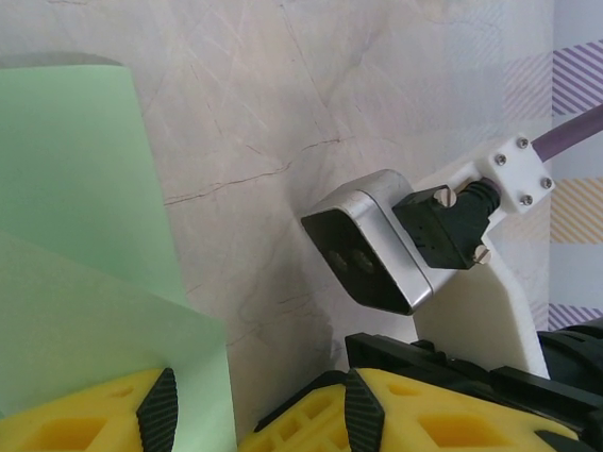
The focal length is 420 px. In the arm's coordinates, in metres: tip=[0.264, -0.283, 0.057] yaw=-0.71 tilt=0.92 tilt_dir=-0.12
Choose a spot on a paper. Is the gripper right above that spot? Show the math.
Paper: pixel (51, 271)
Where the gripper would land: (196, 370)
Offset right in the picture ≈ -0.036 m
Offset up in the picture ≈ 0.028 m
Picture right, in the arm's axes = (cos(yaw), sin(yaw)) = (cos(-0.71), sin(-0.71)) = (0.758, -0.652)
Picture up, in the arm's axes = (-sin(yaw), cos(yaw)) = (0.652, 0.758)
Move = offset right × picture right + offset up × picture up = -0.036 × (0.758, -0.652) + 0.028 × (0.652, 0.758) = (-0.009, 0.045) m
Target = tip + move = (0.264, -0.283) + (-0.009, 0.045) = (0.255, -0.238) m
Length of the move = √((-0.009)² + 0.045²) = 0.046 m
Lined up (within 0.02 m)? 0.046 ≥ 0.02, so no
